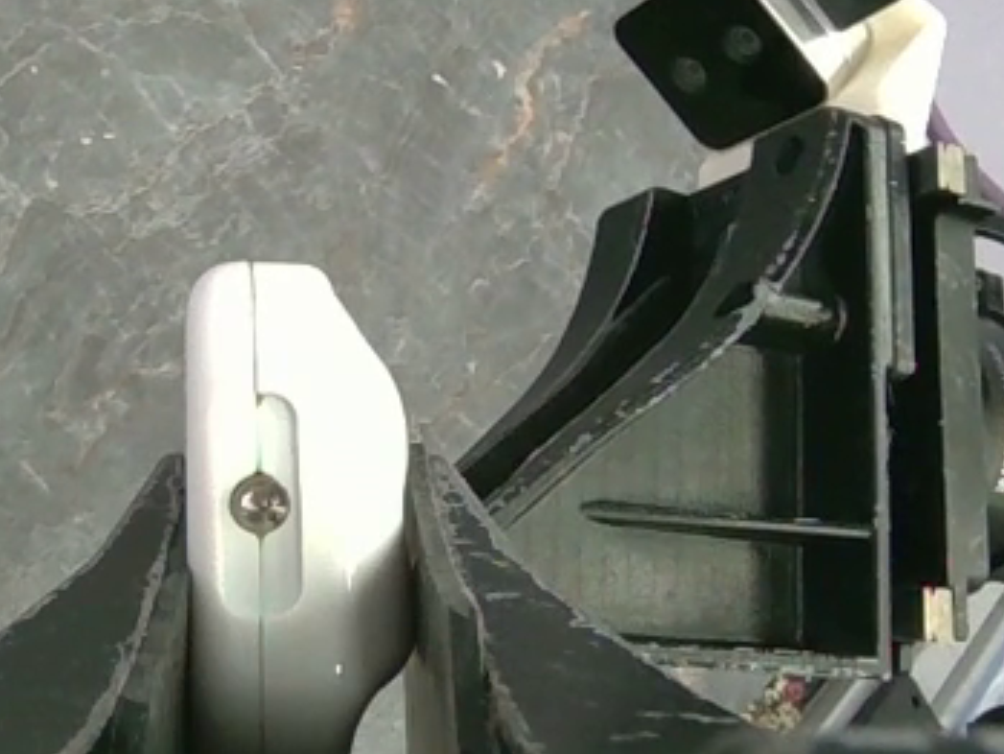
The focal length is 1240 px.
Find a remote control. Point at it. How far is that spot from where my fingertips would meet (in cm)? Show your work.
Where the fingertips would meet: at (311, 492), depth ≈ 14.9 cm
Remote control: at (294, 415), depth ≈ 11.0 cm
Forward = object depth - fingertip depth = 11.0 - 14.9 = -3.9 cm
Right of the fingertips ≈ -0.1 cm
Down from the fingertips ≈ -1.2 cm
Distance = sqrt(forward^2 + right^2 + down^2) = sqrt((-3.9)^2 + (-0.1)^2 + (-1.2)^2) = 4.1 cm
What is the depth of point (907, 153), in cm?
23.1
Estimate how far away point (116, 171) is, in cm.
47.0
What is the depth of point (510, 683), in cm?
8.4
